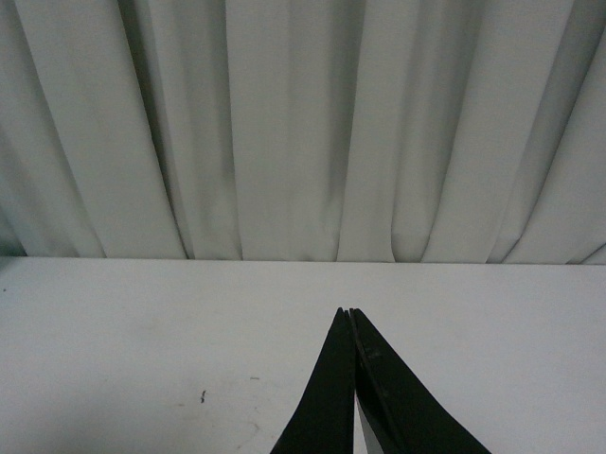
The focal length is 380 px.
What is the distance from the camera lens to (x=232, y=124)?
0.443 meters

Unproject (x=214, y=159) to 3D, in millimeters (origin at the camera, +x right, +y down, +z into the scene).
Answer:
(-114, -93, 486)

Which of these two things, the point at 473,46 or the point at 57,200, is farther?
the point at 57,200

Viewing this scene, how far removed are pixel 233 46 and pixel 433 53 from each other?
0.214 meters

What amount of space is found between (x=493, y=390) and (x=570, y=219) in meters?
0.271

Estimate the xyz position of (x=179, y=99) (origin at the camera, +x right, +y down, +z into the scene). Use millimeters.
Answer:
(-142, -151, 430)

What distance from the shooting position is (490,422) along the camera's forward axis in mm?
365

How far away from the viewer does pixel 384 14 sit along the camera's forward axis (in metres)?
0.364

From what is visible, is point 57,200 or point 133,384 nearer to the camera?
point 133,384

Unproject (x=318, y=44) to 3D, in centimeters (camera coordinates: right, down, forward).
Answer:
(1.6, -19.8, 39.8)

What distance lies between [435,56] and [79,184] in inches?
18.68

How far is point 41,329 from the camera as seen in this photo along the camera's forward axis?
46.9 cm

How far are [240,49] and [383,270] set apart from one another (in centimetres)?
35.7

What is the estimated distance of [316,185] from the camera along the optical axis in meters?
0.499

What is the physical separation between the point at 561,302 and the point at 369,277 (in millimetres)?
262

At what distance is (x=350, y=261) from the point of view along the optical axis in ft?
1.910

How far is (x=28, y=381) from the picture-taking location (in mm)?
405

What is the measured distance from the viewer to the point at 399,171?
19.04 inches

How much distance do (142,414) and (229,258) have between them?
0.866 feet

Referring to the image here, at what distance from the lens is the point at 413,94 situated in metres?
0.426

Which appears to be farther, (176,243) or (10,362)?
(176,243)
